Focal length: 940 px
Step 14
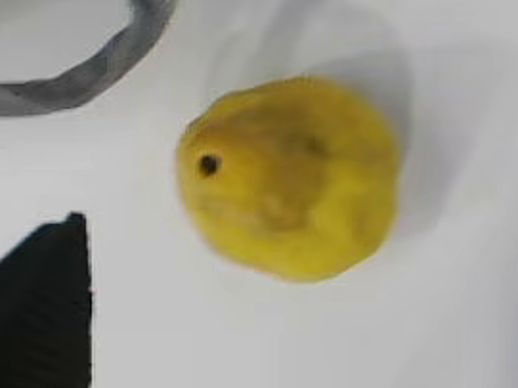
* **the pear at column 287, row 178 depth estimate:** 0.270 metres
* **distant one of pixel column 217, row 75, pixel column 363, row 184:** pixel column 217, row 75
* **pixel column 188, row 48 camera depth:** 0.348 metres
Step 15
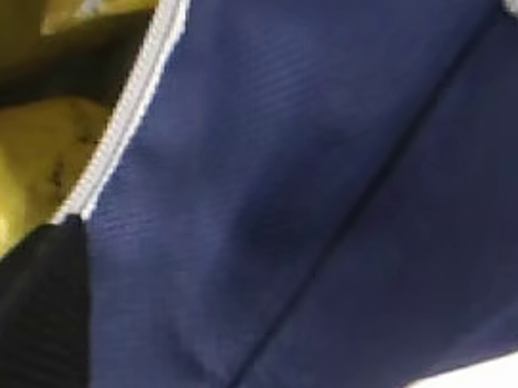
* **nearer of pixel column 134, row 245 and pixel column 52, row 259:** pixel column 52, row 259
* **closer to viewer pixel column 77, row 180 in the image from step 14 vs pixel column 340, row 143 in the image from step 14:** pixel column 340, row 143 in the image from step 14
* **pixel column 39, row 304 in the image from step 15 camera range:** 0.104 metres
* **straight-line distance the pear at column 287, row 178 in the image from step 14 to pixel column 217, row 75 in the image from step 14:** 0.091 metres
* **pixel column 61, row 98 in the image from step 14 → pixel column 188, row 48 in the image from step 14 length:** 0.093 metres
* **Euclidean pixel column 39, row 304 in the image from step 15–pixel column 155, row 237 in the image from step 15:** 0.034 metres
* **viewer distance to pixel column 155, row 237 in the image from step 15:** 0.137 metres
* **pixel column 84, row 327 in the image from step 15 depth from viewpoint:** 0.122 metres
